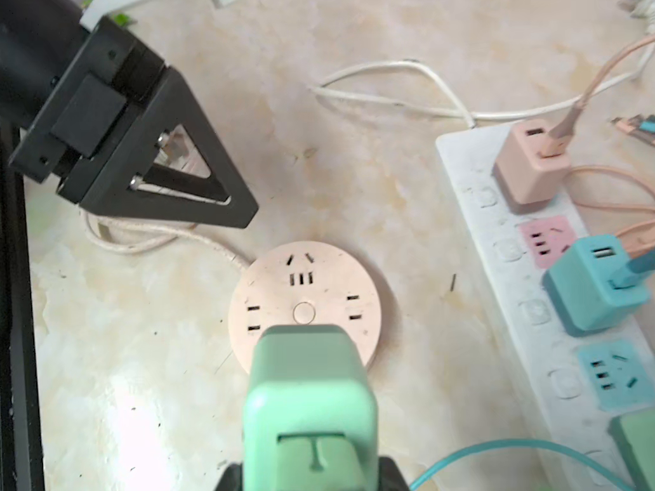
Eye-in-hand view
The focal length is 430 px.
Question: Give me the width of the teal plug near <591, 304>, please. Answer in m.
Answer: Approximately 0.049 m.

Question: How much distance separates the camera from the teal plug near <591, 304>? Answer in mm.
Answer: Roughly 234 mm from the viewpoint.

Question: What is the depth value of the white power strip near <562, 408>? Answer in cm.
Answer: Roughly 24.4 cm.

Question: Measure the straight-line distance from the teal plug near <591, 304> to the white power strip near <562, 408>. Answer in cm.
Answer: Looks like 5.8 cm.

